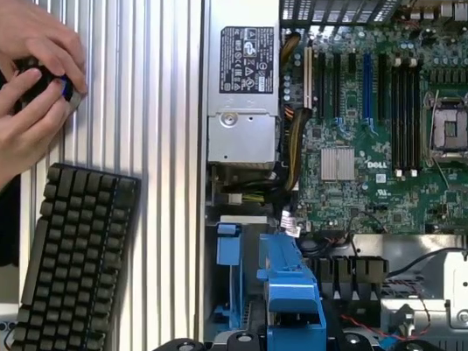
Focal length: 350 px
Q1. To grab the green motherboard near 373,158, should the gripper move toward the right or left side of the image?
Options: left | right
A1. right

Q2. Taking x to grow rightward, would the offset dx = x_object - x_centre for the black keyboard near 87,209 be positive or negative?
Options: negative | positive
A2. negative

